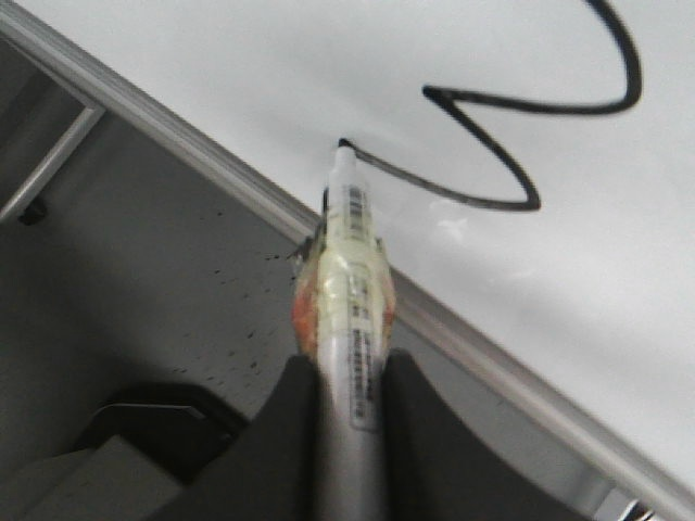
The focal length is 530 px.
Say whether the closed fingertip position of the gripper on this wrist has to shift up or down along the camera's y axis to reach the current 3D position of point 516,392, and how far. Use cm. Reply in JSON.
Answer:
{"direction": "down", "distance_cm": 2.3}

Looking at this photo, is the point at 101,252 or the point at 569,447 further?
the point at 101,252

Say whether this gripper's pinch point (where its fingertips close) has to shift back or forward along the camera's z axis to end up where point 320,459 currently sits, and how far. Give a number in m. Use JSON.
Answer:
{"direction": "back", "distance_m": 0.023}

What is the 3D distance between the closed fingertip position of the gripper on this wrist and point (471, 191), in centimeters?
7.7

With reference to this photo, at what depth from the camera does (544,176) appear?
14.8 cm

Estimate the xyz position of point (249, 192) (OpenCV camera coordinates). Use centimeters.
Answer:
(-4.1, -2.3, 21.3)

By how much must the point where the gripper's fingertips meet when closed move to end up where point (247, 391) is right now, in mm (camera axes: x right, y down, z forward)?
(-203, 243, 911)

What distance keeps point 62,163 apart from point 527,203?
1.053 meters

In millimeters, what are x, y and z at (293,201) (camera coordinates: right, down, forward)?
(-23, -19, 208)

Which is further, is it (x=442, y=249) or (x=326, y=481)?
(x=442, y=249)

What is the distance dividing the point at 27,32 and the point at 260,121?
0.112 meters

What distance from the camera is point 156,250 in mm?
1049

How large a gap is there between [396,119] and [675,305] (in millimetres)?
96

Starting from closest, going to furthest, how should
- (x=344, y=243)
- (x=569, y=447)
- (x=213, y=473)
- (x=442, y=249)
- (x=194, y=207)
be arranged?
(x=213, y=473), (x=344, y=243), (x=442, y=249), (x=569, y=447), (x=194, y=207)

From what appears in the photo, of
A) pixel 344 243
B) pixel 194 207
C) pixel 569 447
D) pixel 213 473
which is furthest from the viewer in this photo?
pixel 194 207

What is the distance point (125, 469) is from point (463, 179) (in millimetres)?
779

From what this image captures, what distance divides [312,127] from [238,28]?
3.7 cm

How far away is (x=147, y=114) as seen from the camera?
214 mm

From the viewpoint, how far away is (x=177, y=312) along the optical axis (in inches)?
41.33

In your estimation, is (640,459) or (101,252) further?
(101,252)

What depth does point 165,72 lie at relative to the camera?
19.5cm

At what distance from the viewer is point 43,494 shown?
669 millimetres

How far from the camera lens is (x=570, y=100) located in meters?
0.132

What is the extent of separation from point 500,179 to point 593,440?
0.112m

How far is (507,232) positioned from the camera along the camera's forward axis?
6.55 inches

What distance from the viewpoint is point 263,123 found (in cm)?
18.8

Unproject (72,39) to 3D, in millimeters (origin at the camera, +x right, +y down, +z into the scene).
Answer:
(-109, -82, 209)
